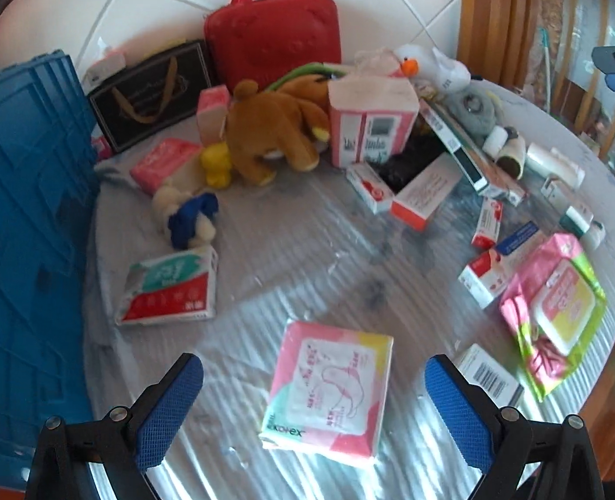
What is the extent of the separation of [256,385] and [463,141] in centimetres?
32.9

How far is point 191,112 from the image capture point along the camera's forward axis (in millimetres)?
529

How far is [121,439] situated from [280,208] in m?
0.273

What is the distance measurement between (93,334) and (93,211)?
0.238m

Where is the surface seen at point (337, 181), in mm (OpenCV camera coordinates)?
(36, -83, 321)

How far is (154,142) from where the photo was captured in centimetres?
48.0

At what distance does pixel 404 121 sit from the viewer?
0.241 m

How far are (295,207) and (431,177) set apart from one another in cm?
16.1

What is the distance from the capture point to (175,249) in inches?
11.04

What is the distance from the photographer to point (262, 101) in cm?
24.8

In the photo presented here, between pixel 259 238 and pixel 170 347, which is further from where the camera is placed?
pixel 259 238

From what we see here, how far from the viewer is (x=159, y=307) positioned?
0.714 ft

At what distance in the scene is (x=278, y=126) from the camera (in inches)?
9.96

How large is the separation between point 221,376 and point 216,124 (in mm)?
314

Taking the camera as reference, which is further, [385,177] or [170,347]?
[385,177]

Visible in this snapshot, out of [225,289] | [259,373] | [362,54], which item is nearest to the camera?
[259,373]

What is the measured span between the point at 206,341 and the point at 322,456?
13.4 cm

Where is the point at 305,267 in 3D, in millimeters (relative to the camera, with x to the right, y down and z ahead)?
(-2, 16, 250)

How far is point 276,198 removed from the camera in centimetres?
31.4

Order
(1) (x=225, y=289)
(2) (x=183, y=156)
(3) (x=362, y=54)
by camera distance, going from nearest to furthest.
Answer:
(1) (x=225, y=289) < (3) (x=362, y=54) < (2) (x=183, y=156)

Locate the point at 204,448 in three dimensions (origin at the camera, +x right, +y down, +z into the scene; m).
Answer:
(-0.082, 0.150, 0.156)

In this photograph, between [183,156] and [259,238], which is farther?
[183,156]

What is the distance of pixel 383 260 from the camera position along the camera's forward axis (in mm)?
247
